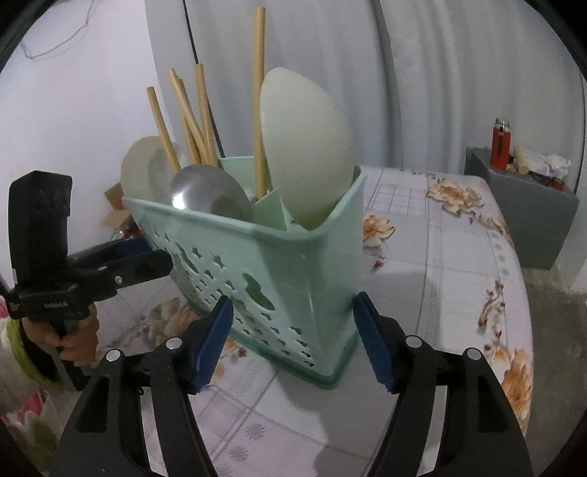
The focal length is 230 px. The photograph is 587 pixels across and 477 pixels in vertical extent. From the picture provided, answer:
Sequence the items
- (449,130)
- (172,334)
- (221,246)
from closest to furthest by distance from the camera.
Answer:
1. (221,246)
2. (172,334)
3. (449,130)

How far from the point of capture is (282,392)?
151 millimetres

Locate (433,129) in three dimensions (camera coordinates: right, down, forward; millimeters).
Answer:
(542, -428, 652)

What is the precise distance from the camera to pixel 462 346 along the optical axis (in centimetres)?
13.6

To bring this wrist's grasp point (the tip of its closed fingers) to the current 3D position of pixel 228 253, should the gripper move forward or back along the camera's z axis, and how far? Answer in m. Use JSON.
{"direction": "back", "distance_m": 0.037}

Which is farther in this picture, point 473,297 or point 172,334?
point 172,334

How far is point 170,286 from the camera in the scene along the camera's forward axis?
0.272m

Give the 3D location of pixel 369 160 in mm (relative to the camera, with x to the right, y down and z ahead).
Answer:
(359, -374, 935)

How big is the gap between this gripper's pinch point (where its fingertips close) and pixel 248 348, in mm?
91

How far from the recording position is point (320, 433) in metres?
0.118

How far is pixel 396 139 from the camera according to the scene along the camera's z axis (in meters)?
0.823

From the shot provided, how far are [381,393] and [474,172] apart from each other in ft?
3.106

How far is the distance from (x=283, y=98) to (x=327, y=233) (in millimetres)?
52

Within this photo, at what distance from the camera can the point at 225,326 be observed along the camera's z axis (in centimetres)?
10.2

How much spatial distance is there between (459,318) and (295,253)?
0.628ft

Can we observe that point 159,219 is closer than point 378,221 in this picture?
Yes

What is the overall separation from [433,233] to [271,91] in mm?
277

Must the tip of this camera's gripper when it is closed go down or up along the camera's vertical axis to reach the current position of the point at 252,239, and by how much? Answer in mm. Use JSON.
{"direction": "up", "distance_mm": 38}

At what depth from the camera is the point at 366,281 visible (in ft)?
0.738

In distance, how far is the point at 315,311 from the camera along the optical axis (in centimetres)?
9.0

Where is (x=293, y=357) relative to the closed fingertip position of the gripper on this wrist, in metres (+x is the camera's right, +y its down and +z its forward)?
(0.001, 0.043, 0.014)

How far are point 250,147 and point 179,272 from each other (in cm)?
118.6

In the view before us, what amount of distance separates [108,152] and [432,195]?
1.705 metres

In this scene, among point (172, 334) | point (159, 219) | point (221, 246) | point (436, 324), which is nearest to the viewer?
point (221, 246)

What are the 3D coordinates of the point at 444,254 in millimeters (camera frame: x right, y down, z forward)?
(185, 14, 226)

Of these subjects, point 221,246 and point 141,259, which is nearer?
point 221,246

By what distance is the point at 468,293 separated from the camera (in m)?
0.175
